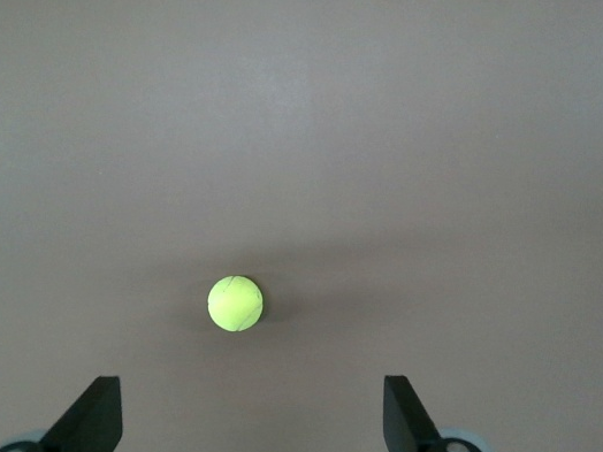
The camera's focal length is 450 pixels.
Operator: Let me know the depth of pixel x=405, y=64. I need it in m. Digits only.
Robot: 0.517
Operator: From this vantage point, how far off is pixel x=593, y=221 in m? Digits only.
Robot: 0.559
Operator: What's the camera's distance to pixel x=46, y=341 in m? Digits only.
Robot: 0.555
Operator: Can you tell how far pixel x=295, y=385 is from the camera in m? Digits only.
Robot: 0.581
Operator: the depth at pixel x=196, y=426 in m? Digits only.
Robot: 0.586
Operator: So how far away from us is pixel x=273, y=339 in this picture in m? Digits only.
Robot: 0.569
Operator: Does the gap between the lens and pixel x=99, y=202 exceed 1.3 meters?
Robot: no
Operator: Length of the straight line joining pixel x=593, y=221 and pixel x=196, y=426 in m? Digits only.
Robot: 0.566
